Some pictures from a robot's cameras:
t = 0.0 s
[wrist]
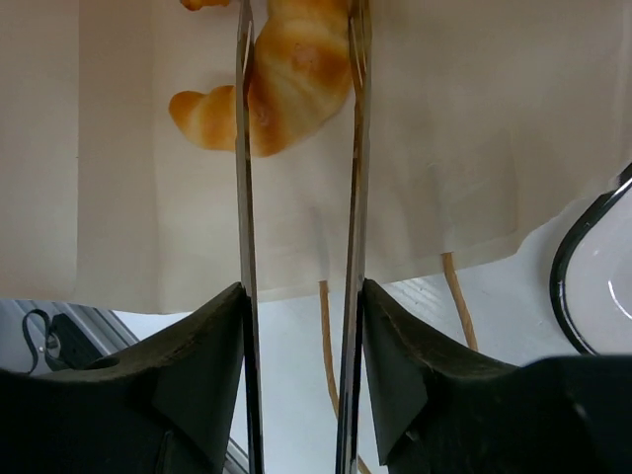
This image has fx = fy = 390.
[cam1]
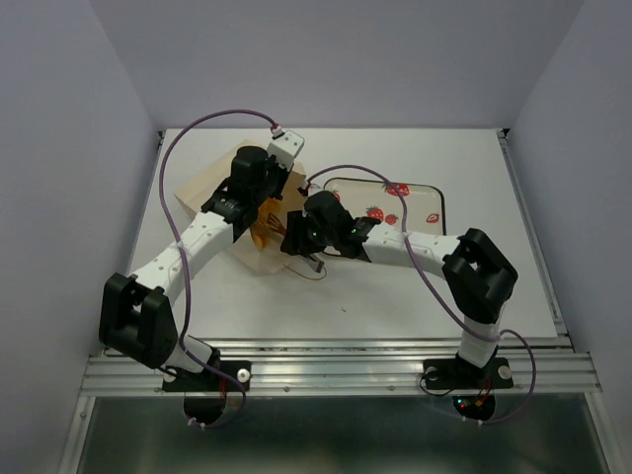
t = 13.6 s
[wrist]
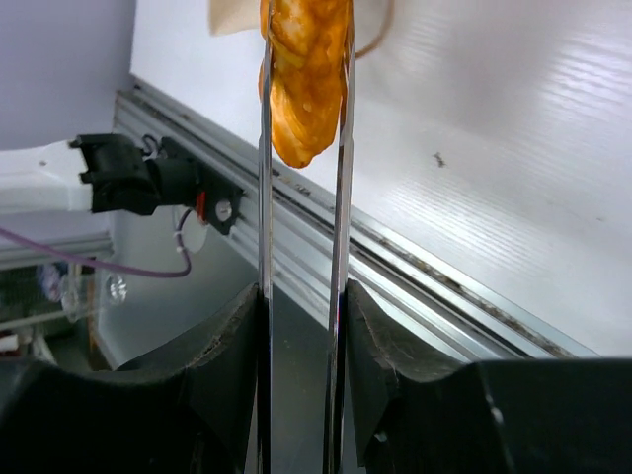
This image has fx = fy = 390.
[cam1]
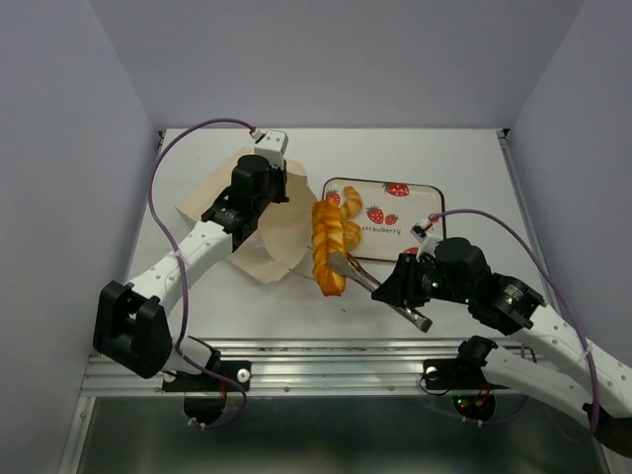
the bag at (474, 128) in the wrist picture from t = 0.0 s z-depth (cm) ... 19.2
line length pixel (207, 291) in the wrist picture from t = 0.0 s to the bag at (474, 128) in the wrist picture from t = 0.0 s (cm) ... 21.6
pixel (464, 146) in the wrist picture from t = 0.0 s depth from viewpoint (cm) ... 19.5
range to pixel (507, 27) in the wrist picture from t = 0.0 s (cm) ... 17.9
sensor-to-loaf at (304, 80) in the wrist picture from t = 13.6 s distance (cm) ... 17.2
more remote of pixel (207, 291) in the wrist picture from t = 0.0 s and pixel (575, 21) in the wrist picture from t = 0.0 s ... pixel (207, 291) in the wrist picture from t = 0.0 s
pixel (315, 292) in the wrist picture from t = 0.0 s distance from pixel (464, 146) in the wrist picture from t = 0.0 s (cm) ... 12.5
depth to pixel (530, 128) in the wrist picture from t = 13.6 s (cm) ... 26.0
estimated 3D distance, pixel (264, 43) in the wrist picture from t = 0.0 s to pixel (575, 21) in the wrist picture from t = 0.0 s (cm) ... 13.5
